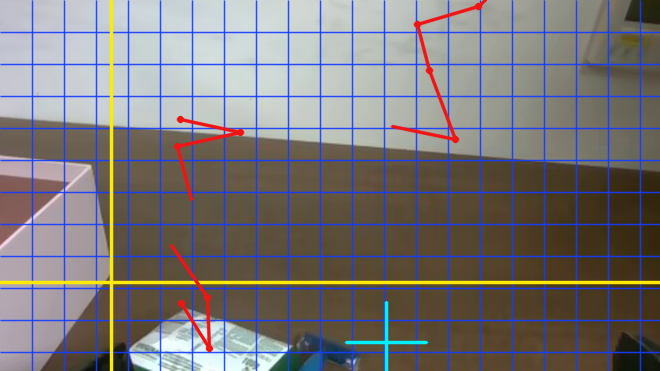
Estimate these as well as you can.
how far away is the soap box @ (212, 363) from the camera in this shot approximately 25.3 centimetres
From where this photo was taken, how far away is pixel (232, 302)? approximately 34.8 centimetres
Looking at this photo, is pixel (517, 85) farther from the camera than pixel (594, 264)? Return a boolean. true
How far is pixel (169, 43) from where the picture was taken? approximately 57.2 centimetres
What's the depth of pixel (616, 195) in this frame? approximately 56.9 centimetres
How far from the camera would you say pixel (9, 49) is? approximately 57.7 centimetres
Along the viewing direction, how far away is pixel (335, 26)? approximately 55.9 centimetres
